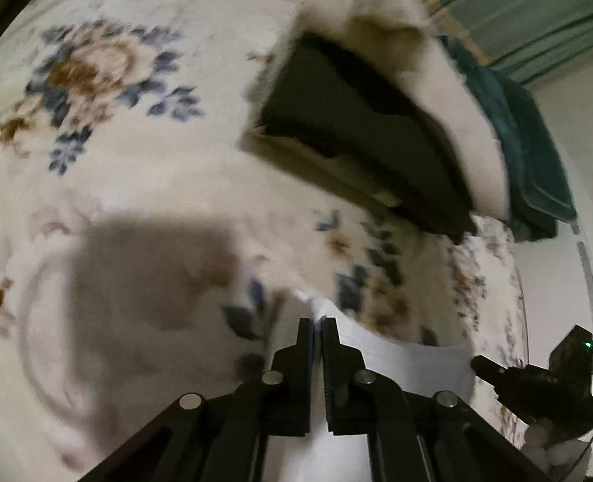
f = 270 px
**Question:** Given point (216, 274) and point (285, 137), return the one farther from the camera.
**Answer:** point (285, 137)

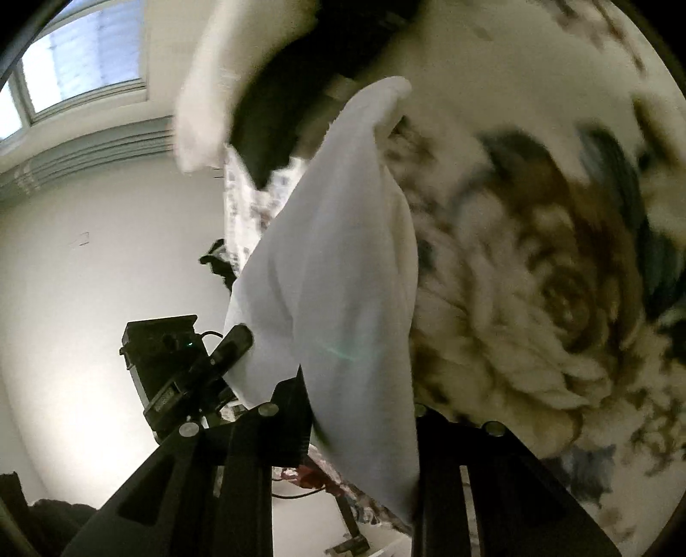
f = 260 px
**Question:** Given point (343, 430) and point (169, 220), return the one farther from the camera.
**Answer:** point (169, 220)

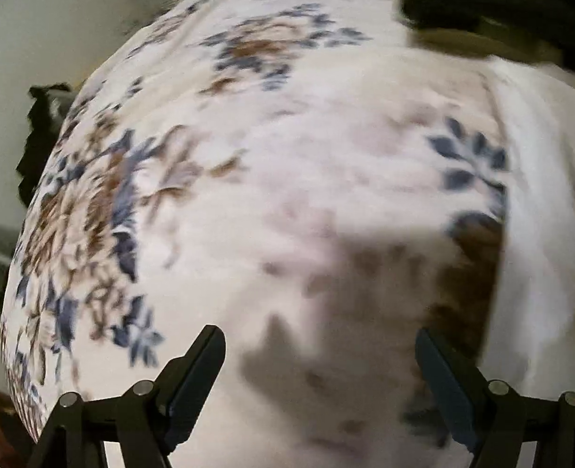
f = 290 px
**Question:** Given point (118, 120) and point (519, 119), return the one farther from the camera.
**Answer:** point (118, 120)

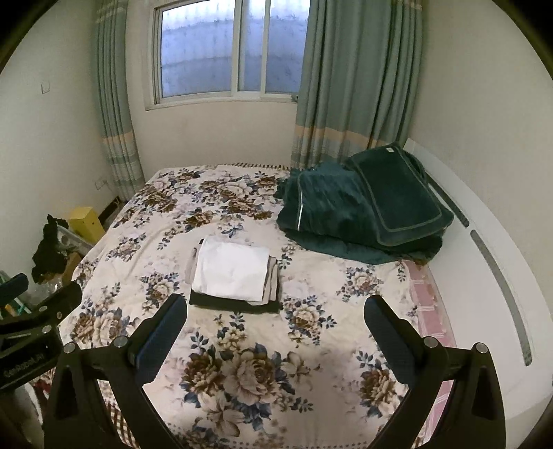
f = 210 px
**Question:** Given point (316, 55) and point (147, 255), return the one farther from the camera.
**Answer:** point (316, 55)

